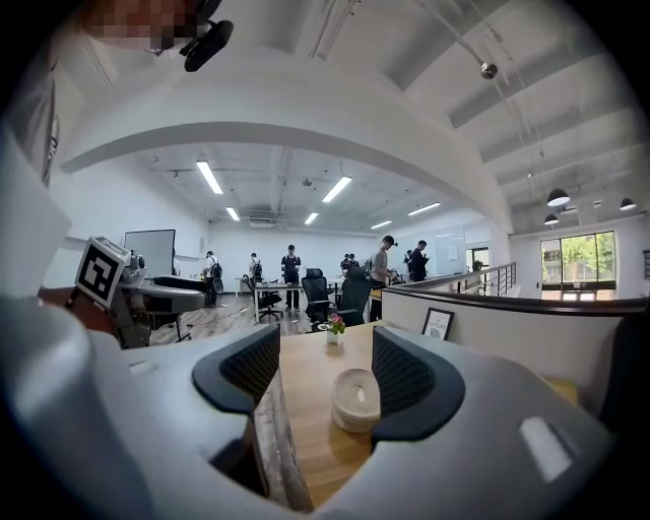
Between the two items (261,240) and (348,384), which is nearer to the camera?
(348,384)

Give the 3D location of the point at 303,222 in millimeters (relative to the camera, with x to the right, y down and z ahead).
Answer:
(-800, -1233, 5893)

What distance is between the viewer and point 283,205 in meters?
5.291

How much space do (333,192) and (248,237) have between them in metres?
3.938

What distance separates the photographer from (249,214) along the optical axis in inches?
214.82

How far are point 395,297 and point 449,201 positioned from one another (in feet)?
18.236

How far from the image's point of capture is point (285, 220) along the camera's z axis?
5.690 m

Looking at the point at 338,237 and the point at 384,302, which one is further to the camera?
the point at 338,237

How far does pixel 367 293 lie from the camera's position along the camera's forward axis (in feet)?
5.638

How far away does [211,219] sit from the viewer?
526.6 centimetres

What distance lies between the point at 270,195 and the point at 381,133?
407.7 cm

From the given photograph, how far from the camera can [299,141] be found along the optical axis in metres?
1.030

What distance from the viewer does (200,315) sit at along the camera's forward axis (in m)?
3.021

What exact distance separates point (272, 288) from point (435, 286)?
9.270ft

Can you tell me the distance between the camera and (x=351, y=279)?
6.678 ft

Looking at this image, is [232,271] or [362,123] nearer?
[362,123]

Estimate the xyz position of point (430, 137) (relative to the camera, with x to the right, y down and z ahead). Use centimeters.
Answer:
(142.5, -156.5, 150.7)

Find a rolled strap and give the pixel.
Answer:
(355, 397)
